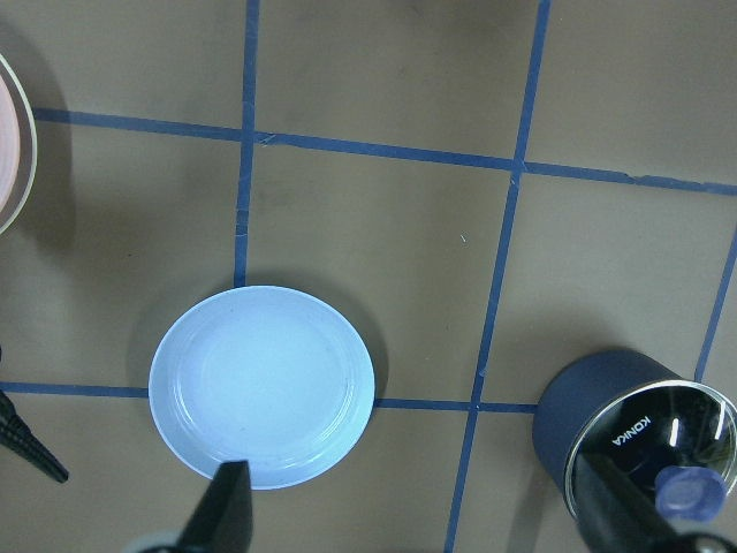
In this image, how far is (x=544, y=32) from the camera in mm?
456

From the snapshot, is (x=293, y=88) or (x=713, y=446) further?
(x=713, y=446)

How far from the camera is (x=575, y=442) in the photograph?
46.5 centimetres

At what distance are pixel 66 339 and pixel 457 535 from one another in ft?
1.448

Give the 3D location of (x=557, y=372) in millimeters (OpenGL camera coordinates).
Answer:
(190, -97, -544)

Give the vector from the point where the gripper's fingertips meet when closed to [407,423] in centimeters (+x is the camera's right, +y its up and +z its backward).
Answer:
(2.5, -9.0, -37.8)

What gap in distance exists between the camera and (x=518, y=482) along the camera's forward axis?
57.2 cm

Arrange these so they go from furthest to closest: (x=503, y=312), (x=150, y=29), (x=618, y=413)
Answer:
1. (x=503, y=312)
2. (x=618, y=413)
3. (x=150, y=29)

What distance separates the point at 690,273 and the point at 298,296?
0.388 m

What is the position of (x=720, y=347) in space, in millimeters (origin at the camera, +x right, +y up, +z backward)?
(368, -74, -561)

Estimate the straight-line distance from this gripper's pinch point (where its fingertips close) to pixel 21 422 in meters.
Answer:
0.294

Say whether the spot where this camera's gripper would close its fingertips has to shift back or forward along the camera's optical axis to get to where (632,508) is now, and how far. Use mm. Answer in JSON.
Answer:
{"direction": "back", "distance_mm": 42}

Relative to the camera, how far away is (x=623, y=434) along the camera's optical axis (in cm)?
46.3

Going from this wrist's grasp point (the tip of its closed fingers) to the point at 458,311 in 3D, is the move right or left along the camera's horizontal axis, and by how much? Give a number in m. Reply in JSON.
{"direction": "right", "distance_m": 0.073}

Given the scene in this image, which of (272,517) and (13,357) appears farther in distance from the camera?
(272,517)

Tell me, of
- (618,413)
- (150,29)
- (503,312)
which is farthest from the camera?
(503,312)

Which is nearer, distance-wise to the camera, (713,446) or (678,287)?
(713,446)

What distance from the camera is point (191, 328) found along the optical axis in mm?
474

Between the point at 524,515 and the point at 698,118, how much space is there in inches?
17.29

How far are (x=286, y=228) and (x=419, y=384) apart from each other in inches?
7.89

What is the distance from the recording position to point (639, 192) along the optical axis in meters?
0.505

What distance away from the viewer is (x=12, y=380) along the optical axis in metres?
0.478

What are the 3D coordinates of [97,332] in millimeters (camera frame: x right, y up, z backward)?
(-244, -50, -477)

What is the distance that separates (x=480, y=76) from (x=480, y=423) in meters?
0.334

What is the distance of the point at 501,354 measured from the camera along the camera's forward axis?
0.531 meters

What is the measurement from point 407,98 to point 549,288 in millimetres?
226

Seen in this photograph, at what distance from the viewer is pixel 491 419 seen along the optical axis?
548 millimetres
